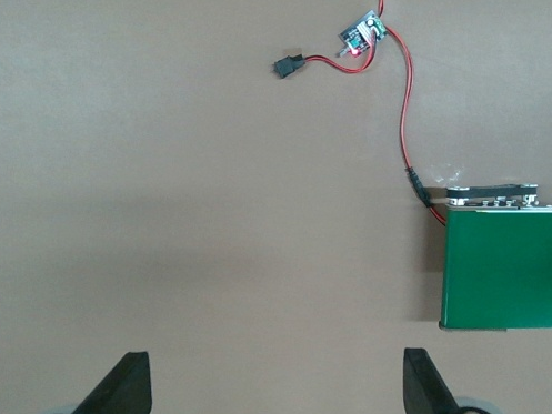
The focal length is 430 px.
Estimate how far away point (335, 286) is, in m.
0.59
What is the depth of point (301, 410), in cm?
62.5
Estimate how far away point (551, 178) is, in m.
0.57
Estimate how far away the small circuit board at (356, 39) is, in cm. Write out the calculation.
True size: about 6.3 cm
Edges: (339, 52), (381, 21)
Size in the image = sqrt((381 - 339)^2 + (52 - 21)^2) = 52 px
Distance = focal length * true size / size in the image = 430 * 6.3 / 52 = 52.1 cm
